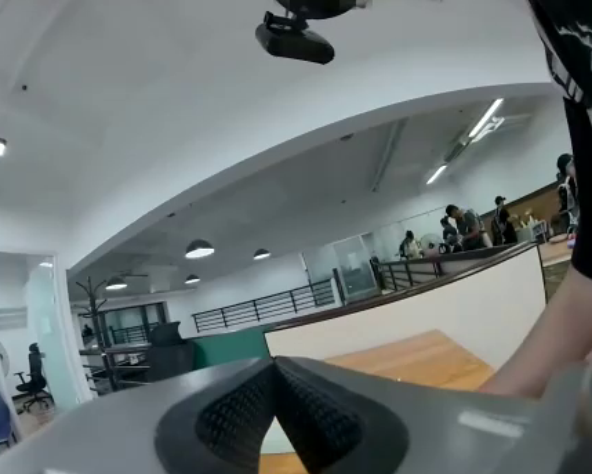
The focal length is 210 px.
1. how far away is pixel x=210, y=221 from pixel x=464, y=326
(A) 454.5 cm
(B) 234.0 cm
(A)
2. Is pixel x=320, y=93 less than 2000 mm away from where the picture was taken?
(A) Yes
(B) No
(A)
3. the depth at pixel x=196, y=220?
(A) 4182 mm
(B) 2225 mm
(A)
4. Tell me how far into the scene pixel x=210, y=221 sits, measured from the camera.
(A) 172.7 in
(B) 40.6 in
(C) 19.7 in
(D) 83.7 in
(A)
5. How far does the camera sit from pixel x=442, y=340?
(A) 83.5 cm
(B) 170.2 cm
(A)
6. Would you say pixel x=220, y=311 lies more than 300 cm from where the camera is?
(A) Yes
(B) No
(A)
